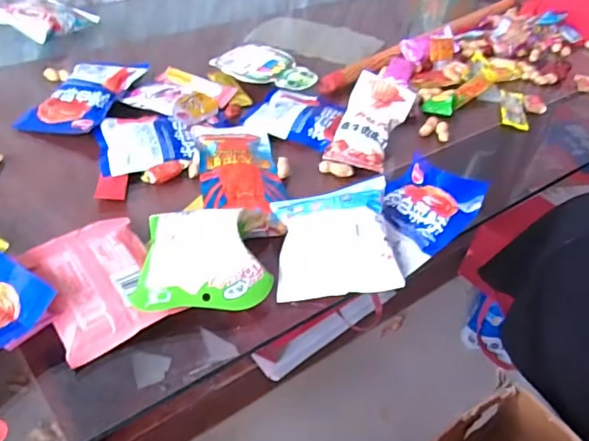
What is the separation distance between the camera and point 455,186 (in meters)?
0.55

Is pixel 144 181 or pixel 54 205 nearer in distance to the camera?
pixel 144 181

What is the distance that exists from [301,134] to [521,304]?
0.36 meters

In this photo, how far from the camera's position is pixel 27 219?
3.720ft

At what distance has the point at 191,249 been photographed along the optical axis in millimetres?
480

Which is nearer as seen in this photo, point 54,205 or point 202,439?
point 202,439

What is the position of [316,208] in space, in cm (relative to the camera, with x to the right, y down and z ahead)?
(2.2, -1.3, 51.7)

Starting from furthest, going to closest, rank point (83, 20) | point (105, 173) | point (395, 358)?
point (395, 358) → point (83, 20) → point (105, 173)

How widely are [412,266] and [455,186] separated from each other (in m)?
0.10

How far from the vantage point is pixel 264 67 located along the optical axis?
30.53 inches

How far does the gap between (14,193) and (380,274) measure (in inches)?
36.79

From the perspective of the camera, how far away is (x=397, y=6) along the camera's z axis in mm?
1390

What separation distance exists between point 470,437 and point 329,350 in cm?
30.4

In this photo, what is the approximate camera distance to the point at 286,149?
67.1 cm

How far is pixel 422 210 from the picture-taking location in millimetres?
550

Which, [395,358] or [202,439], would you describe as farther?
[395,358]

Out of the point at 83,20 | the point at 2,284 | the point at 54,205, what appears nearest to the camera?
the point at 2,284

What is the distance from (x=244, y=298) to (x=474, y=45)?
0.72 metres

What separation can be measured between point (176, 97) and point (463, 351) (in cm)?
74.1

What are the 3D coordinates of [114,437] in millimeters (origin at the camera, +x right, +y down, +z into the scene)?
(-256, 309, 730)

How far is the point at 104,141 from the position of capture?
2.083 feet

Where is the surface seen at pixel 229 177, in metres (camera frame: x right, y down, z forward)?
(-0.076, -0.050, 0.598)

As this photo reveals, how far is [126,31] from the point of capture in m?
1.04
